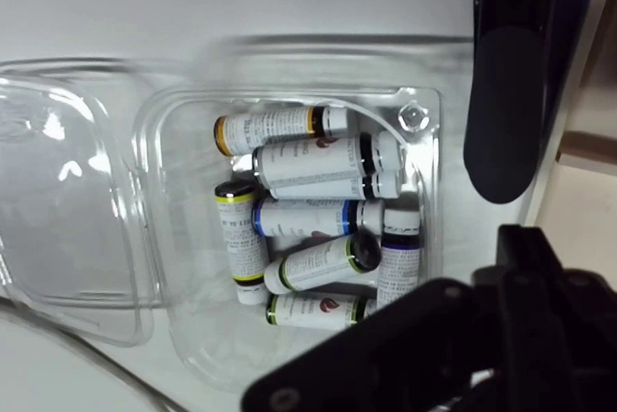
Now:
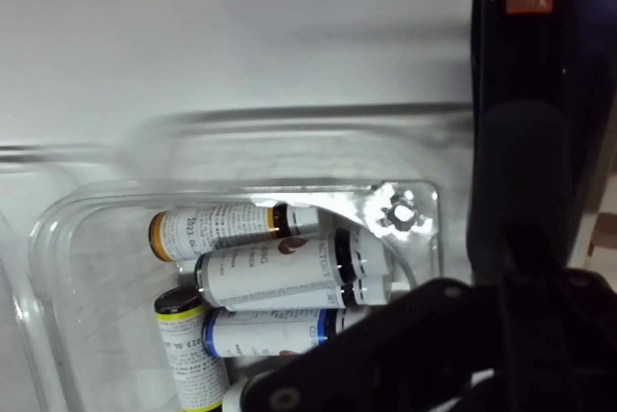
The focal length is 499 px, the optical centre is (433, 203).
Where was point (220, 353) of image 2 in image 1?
[265, 232]
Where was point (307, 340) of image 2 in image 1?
[334, 224]
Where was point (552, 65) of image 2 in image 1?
[531, 3]
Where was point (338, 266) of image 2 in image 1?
[362, 160]
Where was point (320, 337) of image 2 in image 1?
[344, 222]
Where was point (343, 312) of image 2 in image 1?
[363, 203]
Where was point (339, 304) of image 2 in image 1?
[360, 195]
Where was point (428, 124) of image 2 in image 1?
[437, 53]
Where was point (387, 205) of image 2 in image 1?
[402, 113]
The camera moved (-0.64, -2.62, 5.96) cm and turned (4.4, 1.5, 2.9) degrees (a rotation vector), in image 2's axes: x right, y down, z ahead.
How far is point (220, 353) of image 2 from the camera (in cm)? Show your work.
Match in image 1: (265, 232)
Lens distortion: small
With the camera's turn undone = (265, 232) rotated by (-4.4, -1.5, -2.9) degrees = (252, 280)
Disparity in y = 280 - 353 = -73 px
Pixels from centre = 280 - 203 = 77 px
Depth = (focal length * move down - pixels from centre * move ahead) / disparity = (499 * (-2.62) - 77 * 5.96) / (-73) = (-1307.38 - 458.92) / (-73) = -1766.3 / (-73) = 24.2 cm
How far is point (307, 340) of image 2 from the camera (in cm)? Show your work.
Match in image 1: (334, 224)
Lens distortion: small
With the camera's turn undone = (334, 224) rotated by (-4.4, -1.5, -2.9) degrees = (322, 268)
Disparity in y = 268 - 340 = -72 px
Pixels from centre = 268 - 203 = 65 px
Depth = (focal length * move down - pixels from centre * move ahead) / disparity = (499 * (-2.62) - 65 * 5.96) / (-72) = (-1307.38 - 387.4) / (-72) = -1694.78 / (-72) = 23.5 cm
